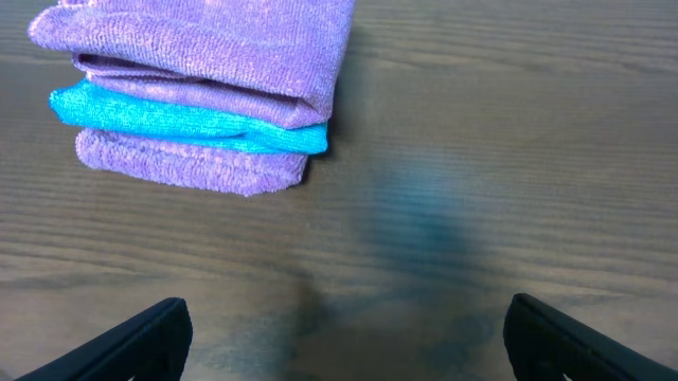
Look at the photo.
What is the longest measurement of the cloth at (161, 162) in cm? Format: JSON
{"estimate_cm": 14.4}
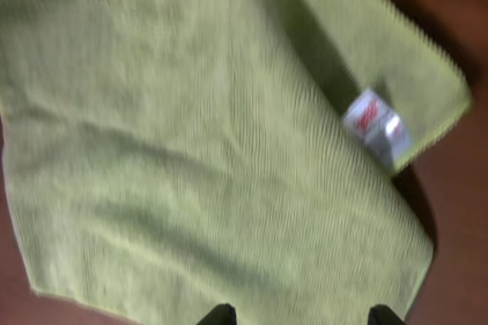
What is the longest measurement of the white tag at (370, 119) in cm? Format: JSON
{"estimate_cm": 3.7}
